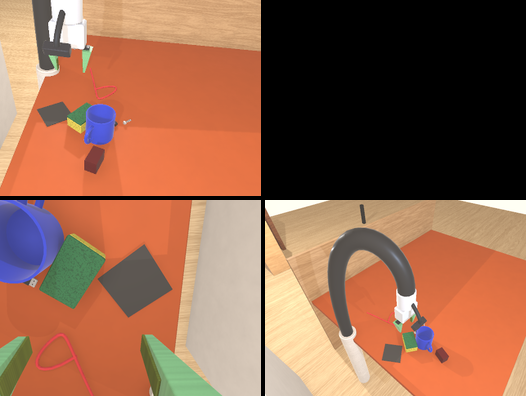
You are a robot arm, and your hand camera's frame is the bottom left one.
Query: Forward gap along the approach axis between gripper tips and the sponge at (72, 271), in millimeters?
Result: Estimated 150 millimeters.
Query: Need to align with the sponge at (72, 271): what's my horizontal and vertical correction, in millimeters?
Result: Correction is 30 millimeters left and 5 millimeters up.
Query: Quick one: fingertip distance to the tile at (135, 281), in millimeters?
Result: roughly 198 millimeters
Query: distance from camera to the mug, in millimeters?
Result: 252 millimeters, roughly.
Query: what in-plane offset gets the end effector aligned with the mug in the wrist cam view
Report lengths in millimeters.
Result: 120 millimeters left and 46 millimeters up to line up with the mug.
